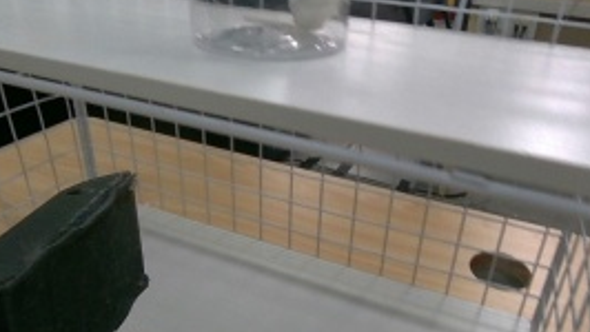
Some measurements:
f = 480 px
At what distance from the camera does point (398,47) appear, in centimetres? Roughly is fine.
It's 24 centimetres away.
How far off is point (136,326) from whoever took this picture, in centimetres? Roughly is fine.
32 centimetres or so.
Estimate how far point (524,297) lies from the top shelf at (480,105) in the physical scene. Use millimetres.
approx 212 millimetres
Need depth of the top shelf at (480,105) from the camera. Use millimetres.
Somewhere near 171 millimetres.
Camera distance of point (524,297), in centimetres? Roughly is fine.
32 centimetres, roughly.
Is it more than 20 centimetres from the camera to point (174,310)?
Yes.
